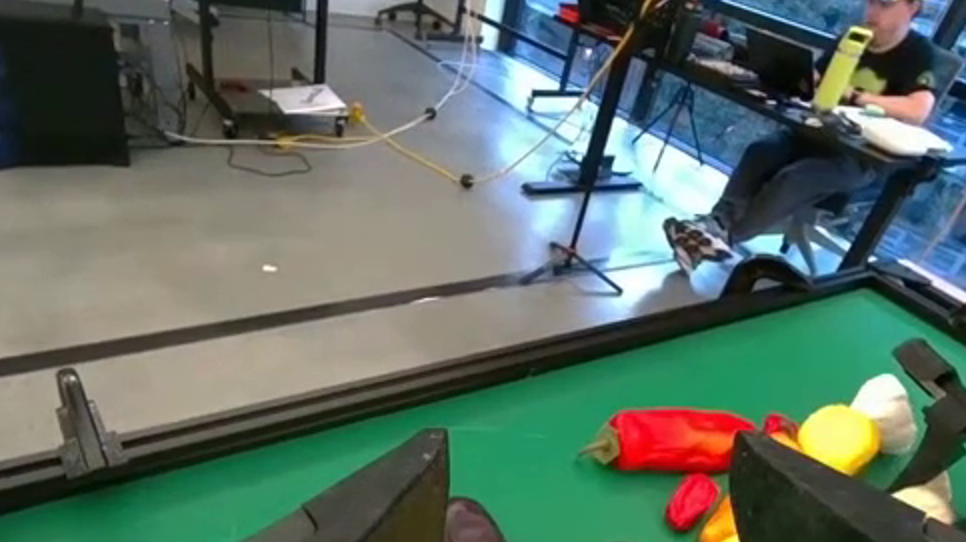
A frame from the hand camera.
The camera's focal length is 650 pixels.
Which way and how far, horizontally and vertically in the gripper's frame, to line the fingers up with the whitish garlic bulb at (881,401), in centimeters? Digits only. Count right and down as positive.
25.4, 13.7
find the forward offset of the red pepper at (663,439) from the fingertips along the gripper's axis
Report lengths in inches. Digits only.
10.4
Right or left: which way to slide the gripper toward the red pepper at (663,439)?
right
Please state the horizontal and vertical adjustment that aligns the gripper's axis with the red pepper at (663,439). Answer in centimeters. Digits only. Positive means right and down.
7.8, 13.1
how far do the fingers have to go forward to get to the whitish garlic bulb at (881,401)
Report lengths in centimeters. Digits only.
33.8
